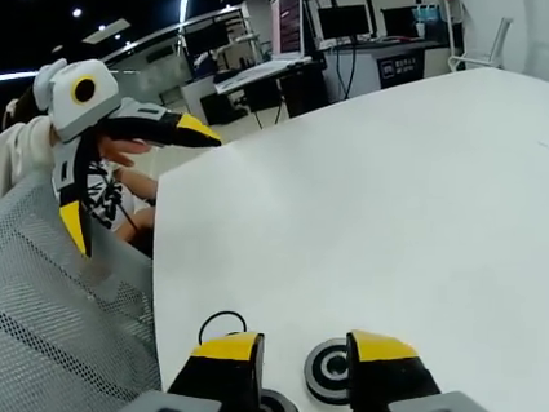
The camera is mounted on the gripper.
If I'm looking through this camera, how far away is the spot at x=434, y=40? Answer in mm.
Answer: Roughly 1746 mm.
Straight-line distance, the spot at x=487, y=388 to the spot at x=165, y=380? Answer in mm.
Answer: 234 mm or so.
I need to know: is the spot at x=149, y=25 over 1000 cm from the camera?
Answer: no
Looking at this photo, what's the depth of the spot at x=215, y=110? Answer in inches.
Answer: I'd estimate 149.2 in.
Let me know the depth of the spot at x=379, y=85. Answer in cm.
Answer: 187.5 cm.
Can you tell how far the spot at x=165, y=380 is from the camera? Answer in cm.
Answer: I'd estimate 17.7 cm.
